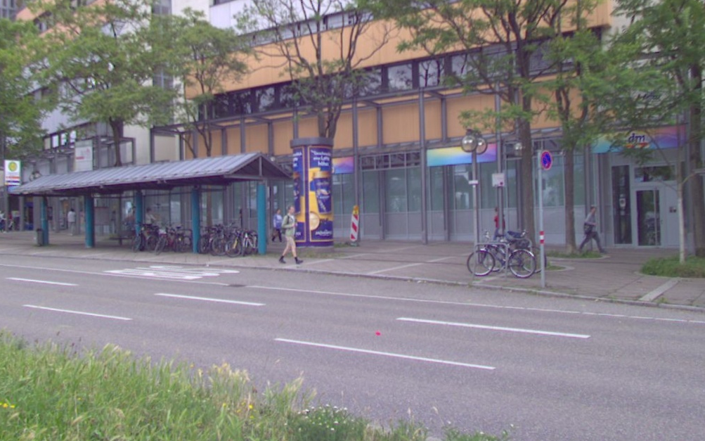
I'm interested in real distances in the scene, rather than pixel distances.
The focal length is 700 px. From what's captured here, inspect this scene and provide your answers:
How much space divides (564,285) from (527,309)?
10.6 ft

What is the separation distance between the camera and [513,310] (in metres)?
13.3

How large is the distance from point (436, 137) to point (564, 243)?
286 inches

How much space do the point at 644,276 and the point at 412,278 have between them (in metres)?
5.76

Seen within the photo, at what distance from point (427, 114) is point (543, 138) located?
6.70 metres

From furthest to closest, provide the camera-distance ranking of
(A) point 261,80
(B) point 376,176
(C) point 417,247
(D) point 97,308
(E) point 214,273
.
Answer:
(A) point 261,80 → (B) point 376,176 → (C) point 417,247 → (E) point 214,273 → (D) point 97,308

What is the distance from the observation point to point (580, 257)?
2377 cm

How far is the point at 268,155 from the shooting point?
102ft

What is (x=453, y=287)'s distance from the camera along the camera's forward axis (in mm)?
16973

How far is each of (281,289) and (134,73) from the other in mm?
23756

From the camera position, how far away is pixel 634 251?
1060 inches

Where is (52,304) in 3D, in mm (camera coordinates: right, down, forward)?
(-5644, 1536, 12939)

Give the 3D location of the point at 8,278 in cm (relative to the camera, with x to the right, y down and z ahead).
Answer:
(-953, 156, 1896)

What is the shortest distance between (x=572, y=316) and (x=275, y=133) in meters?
26.7

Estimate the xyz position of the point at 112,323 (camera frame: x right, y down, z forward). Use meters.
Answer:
(-3.63, 1.50, 10.46)

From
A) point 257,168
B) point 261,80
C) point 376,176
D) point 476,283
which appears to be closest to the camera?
point 476,283

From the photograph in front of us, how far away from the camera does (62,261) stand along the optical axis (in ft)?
87.6

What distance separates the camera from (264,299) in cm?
1447

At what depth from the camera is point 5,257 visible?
96.2 ft

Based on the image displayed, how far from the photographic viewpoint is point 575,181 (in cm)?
2425

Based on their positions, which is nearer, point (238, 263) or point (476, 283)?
point (476, 283)

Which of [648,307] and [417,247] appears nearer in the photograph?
[648,307]
